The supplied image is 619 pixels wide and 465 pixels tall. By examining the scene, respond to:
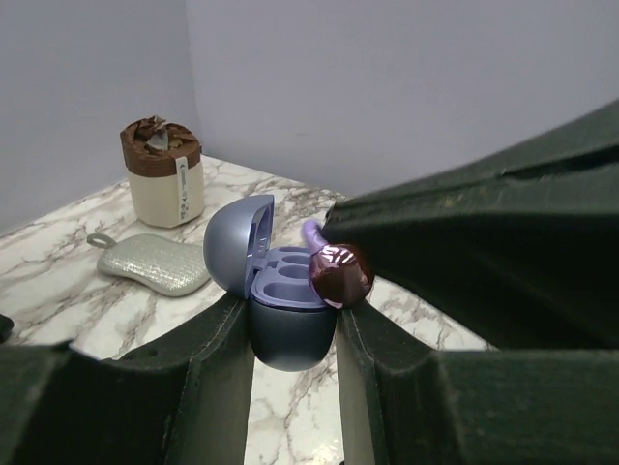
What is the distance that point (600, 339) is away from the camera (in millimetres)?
90

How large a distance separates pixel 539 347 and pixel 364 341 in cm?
5.7

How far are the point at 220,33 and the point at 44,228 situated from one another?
1.513ft

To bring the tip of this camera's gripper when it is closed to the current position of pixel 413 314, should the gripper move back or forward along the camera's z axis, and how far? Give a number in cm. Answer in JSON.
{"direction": "forward", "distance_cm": 30.6}

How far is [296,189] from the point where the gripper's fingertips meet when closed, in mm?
573

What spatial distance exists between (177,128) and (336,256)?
1.787 ft

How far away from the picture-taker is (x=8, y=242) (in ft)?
1.754

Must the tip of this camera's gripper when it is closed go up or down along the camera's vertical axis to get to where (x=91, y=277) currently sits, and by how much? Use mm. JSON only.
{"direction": "down", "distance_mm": 33}

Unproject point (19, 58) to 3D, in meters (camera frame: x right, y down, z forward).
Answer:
(-0.400, -0.244, 0.513)

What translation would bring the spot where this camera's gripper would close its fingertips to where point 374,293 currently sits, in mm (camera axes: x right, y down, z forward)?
(86, 52, 334)

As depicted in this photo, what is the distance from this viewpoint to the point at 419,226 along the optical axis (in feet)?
0.307

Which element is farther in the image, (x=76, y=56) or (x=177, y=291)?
(x=76, y=56)

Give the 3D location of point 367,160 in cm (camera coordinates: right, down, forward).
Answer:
(10.1, -14.1, 69.8)

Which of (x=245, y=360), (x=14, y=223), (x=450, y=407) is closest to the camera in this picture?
(x=450, y=407)

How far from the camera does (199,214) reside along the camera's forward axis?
0.611 m

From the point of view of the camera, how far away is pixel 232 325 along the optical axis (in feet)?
0.295

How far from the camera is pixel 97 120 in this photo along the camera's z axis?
63.7cm

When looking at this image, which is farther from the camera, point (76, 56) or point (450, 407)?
point (76, 56)

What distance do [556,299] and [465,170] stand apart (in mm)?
38

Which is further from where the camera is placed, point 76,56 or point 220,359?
point 76,56

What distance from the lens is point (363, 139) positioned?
0.681 metres

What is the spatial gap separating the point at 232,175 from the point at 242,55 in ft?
0.744

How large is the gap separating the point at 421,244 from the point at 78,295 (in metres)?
0.476

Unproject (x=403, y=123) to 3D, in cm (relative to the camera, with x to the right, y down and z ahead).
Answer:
(15.4, -19.0, 63.4)

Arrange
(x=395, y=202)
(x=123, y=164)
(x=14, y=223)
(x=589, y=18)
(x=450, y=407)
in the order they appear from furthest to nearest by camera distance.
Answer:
(x=123, y=164) > (x=14, y=223) > (x=589, y=18) > (x=395, y=202) > (x=450, y=407)

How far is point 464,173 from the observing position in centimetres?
9.5

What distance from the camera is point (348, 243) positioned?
0.107 m
